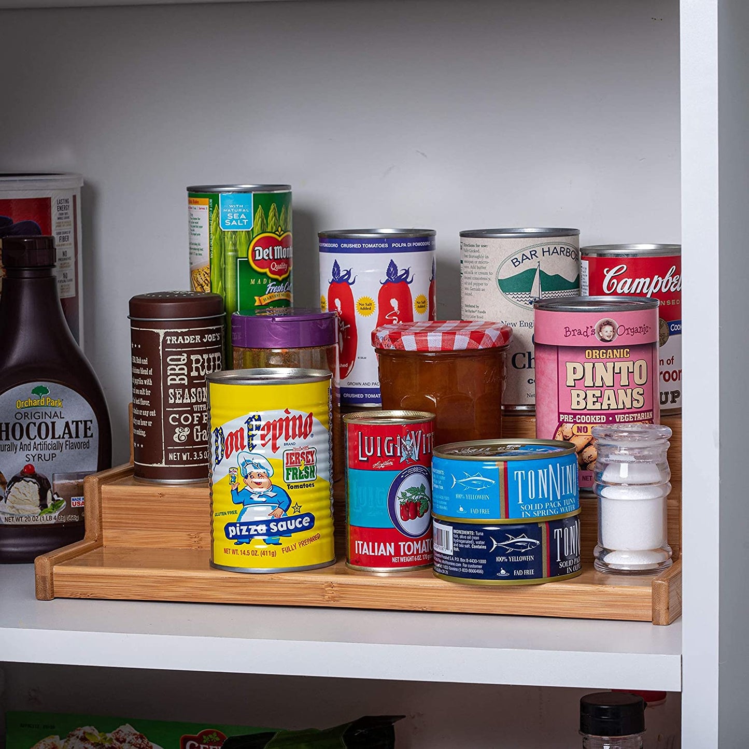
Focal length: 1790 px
Width across the jar with purple lid at (291, 350), please. (in cm) Roughly is fine. Leave out the unit.

7

Width across the del monte asparagus can at (241, 245), please. (in cm) Roughly is fine. Leave out the unit.

7

Width across the brad's organic pinto beans can at (594, 368), please. (in cm) Roughly is fine. Leave out the unit.

7

Could you estimate how far the brown spice tin at (173, 381) is from the camera? (in cm) Roughly is fine. Leave out the unit.

111

Work out how long the brown spice tin at (173, 381) is. (in cm) Roughly is fine. Leave out the unit.

12

The brad's organic pinto beans can at (594, 368) — how long is it? (in cm) Roughly is fine. Leave out the unit.

11

Camera-to-brad's organic pinto beans can at (594, 368) range? (in cm) Roughly is fine. Leave out the unit.

104

